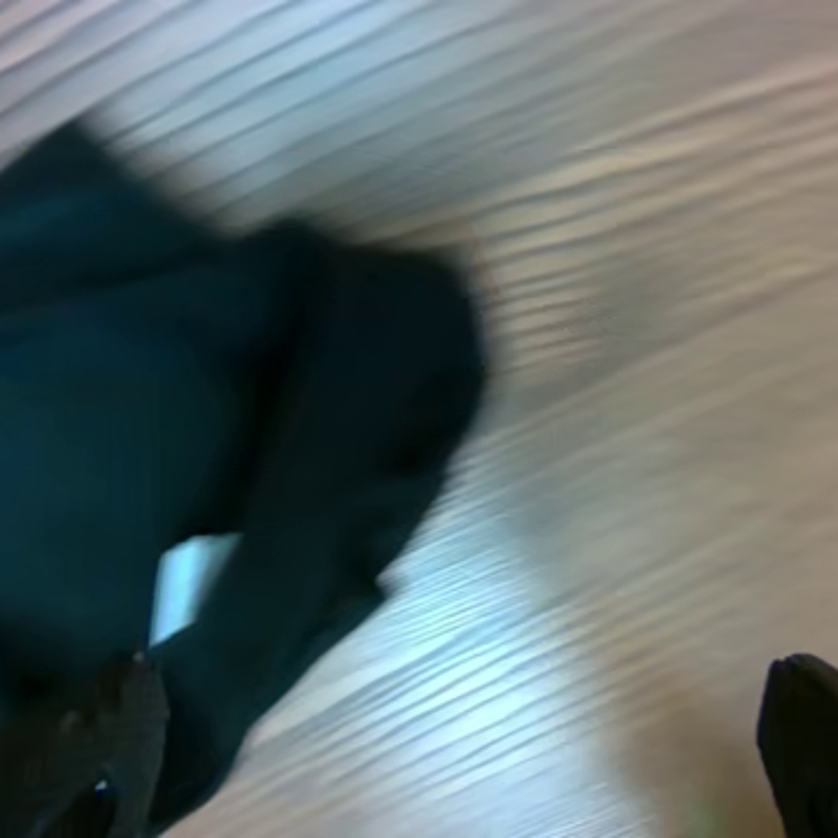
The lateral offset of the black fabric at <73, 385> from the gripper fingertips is 0.129 m left.
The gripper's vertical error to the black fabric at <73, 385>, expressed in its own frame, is 0.023 m down.
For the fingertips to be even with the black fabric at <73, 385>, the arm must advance 0.157 m.
